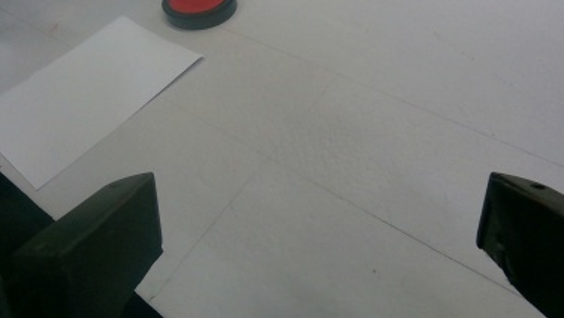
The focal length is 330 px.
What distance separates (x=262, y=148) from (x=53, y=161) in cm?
14.5

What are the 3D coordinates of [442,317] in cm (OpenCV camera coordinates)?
(7.8, 7.7, 15.5)

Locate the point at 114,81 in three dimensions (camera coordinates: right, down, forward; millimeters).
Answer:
(-135, -63, 265)

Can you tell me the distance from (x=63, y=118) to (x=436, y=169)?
26.6 centimetres

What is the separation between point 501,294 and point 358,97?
14.8cm

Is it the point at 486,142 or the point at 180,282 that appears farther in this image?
the point at 486,142

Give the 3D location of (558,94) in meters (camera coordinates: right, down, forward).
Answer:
(0.197, -0.046, 0.226)

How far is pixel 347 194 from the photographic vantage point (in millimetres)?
195

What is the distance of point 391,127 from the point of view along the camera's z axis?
0.221 meters

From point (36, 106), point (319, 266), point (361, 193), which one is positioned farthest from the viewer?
point (36, 106)

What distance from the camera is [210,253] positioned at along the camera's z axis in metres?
0.182

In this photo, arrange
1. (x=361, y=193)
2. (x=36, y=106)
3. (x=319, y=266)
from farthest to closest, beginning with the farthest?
(x=36, y=106) > (x=361, y=193) > (x=319, y=266)

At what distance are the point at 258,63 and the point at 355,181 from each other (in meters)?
0.130

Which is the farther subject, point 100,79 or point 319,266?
point 100,79

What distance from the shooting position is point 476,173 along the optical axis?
0.644ft

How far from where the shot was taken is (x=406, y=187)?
7.69 inches

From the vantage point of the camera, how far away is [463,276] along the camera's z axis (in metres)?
0.164

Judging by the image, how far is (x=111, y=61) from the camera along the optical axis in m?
0.279

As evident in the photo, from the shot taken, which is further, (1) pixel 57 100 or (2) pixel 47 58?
(2) pixel 47 58

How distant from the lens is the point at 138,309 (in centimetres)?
16.9

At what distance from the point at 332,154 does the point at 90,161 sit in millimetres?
164

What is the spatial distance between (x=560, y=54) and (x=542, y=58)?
0.052 feet

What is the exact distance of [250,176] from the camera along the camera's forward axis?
207 millimetres
